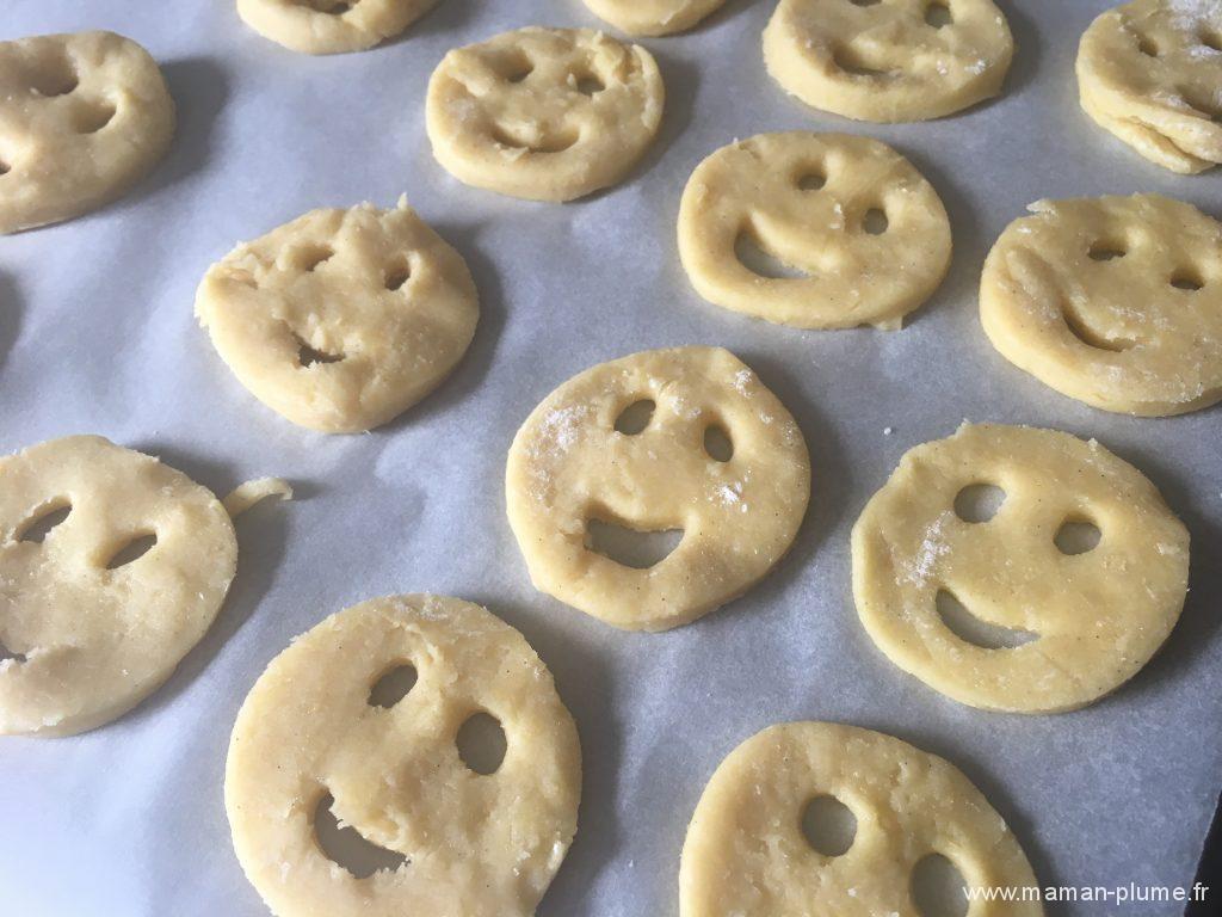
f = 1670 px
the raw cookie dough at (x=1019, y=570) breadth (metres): 0.060
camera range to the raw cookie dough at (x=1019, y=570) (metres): 0.299
